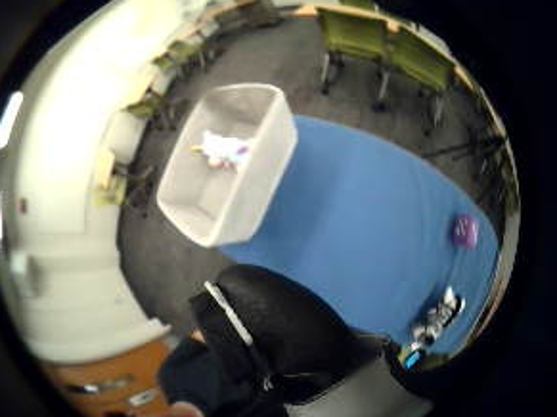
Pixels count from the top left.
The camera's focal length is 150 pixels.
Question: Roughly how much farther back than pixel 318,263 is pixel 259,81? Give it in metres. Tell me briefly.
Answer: Close to 0.891 metres.

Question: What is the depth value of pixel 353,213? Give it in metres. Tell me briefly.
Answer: Roughly 0.362 metres from the viewpoint.

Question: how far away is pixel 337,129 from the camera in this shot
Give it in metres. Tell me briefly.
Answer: About 0.380 metres.

